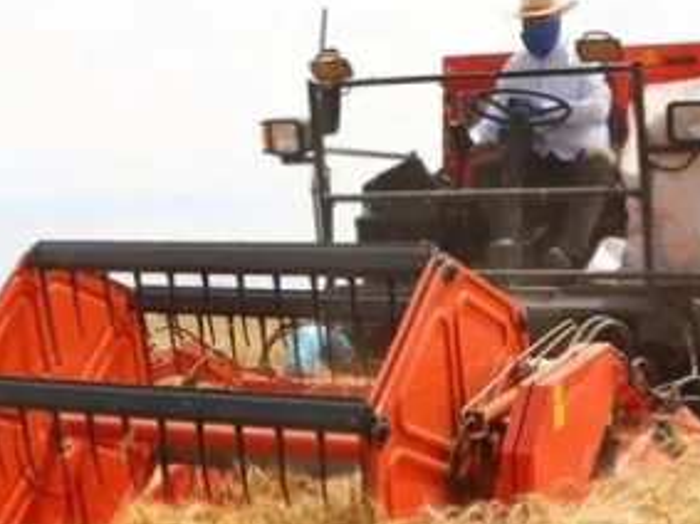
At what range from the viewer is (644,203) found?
21.0 feet

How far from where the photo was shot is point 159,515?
4.53m

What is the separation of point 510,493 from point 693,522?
60cm

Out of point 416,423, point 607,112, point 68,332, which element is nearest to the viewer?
point 416,423

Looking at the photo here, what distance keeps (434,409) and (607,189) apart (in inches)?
76.6

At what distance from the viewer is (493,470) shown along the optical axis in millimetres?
4899

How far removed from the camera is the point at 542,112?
267 inches

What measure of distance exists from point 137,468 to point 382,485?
1389 millimetres

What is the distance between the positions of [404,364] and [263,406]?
0.44 meters

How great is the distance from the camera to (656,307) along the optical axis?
21.0 feet

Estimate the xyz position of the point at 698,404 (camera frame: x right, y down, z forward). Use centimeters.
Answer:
(153, 62, 679)

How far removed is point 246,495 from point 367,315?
0.98 meters

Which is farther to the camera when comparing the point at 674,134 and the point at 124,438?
the point at 674,134

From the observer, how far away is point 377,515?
4.42 m

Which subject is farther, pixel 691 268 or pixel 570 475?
pixel 691 268

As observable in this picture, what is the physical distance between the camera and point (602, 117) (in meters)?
6.81

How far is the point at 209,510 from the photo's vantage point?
181 inches

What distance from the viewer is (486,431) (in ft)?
16.0

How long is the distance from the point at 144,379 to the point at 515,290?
1617mm

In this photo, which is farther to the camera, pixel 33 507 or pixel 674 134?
pixel 674 134

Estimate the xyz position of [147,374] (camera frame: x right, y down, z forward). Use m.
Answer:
(-0.78, 0.43, 5.95)

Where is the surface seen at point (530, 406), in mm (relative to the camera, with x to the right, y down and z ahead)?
(559, 448, 4802)

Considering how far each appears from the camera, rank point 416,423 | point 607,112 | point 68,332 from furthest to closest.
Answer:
point 607,112, point 68,332, point 416,423
